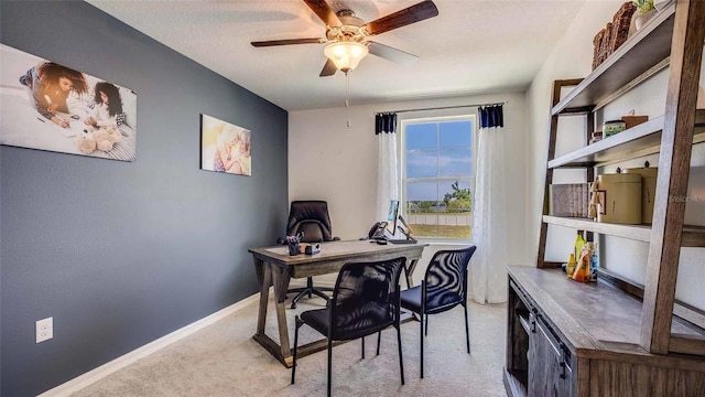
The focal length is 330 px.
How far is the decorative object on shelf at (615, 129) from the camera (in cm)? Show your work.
Endpoints: (602, 131), (625, 123)
Physical size: about 10.4 cm
Size in pixels = sqrt((625 - 602)^2 + (131 - 123)^2) = 24 px
Depth = focal length * physical size / size in pixels = 330 * 10.4 / 24 = 143.0 cm
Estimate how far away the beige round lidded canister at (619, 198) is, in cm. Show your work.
Endpoints: (620, 173), (620, 224)
Physical size: about 20.1 cm
Size in pixels = 224 - 173 = 51 px
Depth = focal length * physical size / size in pixels = 330 * 20.1 / 51 = 130.1 cm
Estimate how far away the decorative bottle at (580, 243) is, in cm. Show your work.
Endpoints: (582, 231), (575, 257)
Physical size: about 14.5 cm
Size in pixels = sqrt((582 - 575)^2 + (257 - 231)^2) = 27 px
Depth = focal length * physical size / size in pixels = 330 * 14.5 / 27 = 177.2 cm
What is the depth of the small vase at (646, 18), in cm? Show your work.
Endpoints: (655, 9), (635, 30)
Physical size: about 10.5 cm
Size in pixels = sqrt((655 - 635)^2 + (30 - 9)^2) = 29 px
Depth = focal length * physical size / size in pixels = 330 * 10.5 / 29 = 119.5 cm
